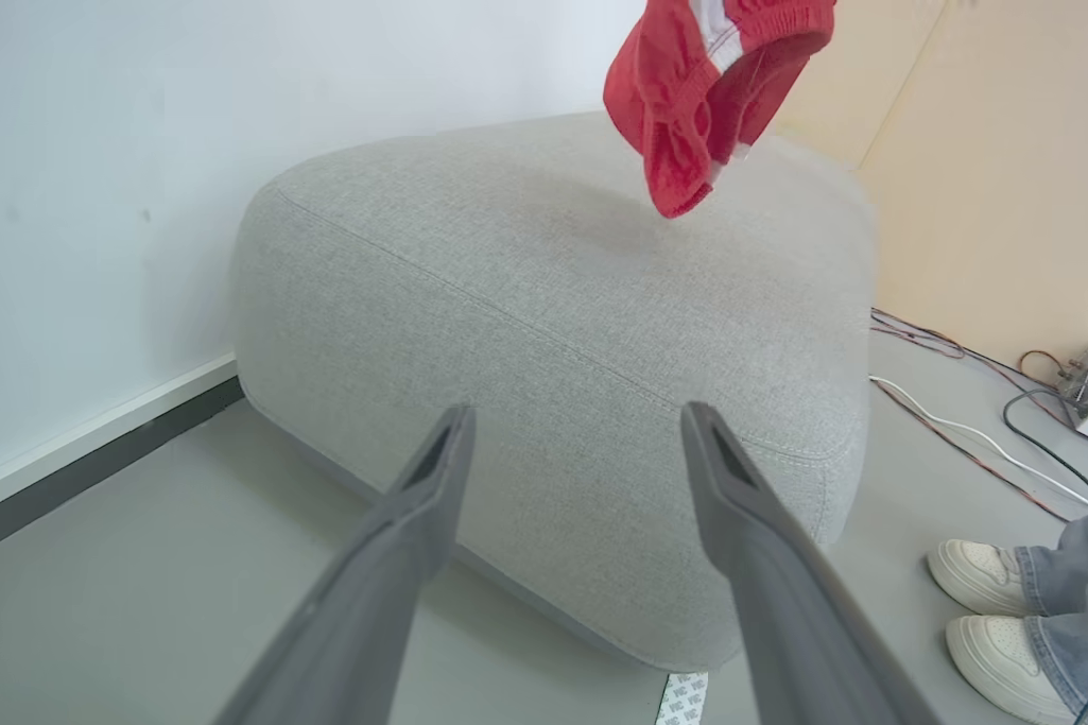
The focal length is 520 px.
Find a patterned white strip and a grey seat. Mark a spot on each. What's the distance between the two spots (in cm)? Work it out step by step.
Patterned white strip: at (683, 691), depth ≈ 48.4 cm
Grey seat: at (466, 269), depth ≈ 37.1 cm
Offset across the image ≈ 41.7 cm
Depth offset = 48.4 − 37.1 = 11.3 cm
Straight-line distance = √(offset across the image² + depth offset²) = √(41.7² + 11.3²) = 43.2 cm
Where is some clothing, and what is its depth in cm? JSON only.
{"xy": [711, 59], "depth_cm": 28.1}
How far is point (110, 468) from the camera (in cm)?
49.7
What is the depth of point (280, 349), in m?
0.426
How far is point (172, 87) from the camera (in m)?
0.407
